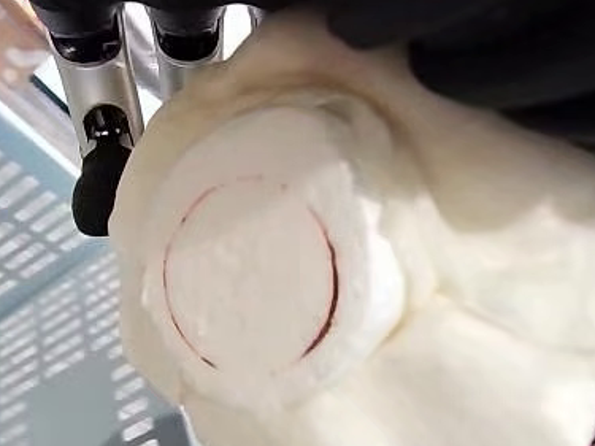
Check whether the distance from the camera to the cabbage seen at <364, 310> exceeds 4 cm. Yes.
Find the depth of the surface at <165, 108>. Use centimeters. The surface at <165, 108> sits about 9.2 cm away.
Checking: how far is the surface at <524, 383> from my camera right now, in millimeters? About 69 mm from the camera.
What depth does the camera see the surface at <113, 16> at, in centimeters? That's 11.6 cm.
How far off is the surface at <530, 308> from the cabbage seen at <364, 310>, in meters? Just about 0.024 m.
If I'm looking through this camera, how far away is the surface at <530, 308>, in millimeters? I'd estimate 70 mm.
